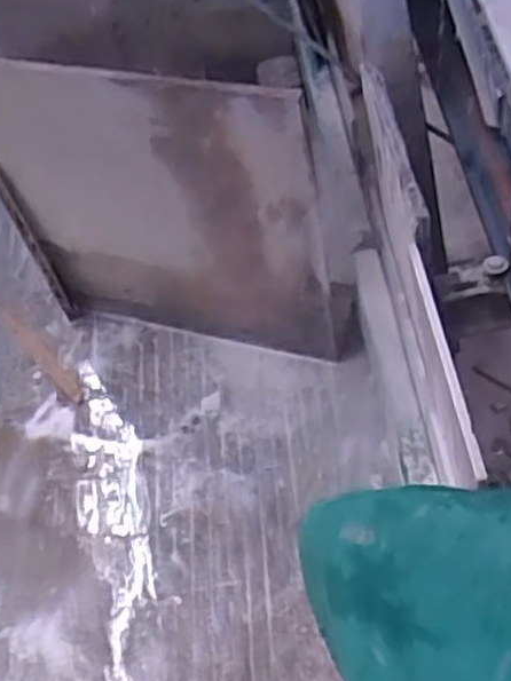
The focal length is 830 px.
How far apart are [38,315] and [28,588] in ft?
1.87

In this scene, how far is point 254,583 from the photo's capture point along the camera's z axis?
1285 mm

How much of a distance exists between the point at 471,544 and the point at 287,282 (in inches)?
30.14

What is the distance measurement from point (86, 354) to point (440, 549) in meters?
1.09

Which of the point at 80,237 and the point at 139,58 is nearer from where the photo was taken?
the point at 80,237

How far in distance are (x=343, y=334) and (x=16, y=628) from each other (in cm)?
73.1

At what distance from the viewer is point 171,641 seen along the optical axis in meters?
1.24

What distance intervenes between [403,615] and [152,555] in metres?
0.78

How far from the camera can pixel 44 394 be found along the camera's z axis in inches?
60.41

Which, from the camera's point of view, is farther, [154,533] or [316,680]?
[154,533]

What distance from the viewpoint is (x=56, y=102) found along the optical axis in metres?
1.13

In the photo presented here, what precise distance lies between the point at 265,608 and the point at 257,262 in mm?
549

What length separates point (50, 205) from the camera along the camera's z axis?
1.34 meters

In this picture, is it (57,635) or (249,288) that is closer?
(57,635)

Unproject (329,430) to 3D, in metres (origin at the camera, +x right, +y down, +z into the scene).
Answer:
(0.129, 0.159, 1.433)

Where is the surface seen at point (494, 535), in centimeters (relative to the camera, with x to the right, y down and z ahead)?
(17.7, 14.4, 59.8)

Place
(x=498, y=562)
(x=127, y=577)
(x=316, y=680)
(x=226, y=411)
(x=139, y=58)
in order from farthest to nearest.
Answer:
(x=139, y=58) → (x=226, y=411) → (x=127, y=577) → (x=316, y=680) → (x=498, y=562)

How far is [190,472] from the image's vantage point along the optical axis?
1.41 metres

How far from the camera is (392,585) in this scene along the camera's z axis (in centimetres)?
61.9

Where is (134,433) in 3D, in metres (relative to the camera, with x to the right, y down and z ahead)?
(-0.215, 0.167, 1.481)

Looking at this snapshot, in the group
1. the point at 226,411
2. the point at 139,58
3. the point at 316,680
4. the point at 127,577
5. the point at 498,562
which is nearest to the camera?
the point at 498,562

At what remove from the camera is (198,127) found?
3.621ft

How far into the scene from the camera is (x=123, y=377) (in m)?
1.56
